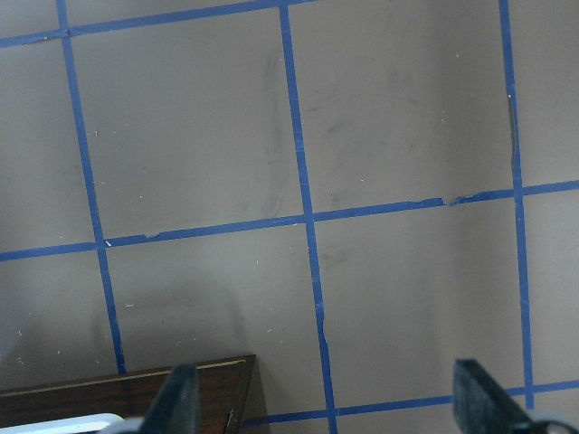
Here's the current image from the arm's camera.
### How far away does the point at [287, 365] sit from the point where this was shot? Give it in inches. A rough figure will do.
approximately 20 in

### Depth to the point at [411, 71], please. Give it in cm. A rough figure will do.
approximately 46 cm

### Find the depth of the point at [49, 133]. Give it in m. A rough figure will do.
approximately 0.47 m

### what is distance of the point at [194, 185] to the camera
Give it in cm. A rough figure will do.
approximately 48 cm

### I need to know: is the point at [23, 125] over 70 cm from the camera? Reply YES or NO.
NO

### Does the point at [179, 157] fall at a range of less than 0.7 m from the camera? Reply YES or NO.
YES

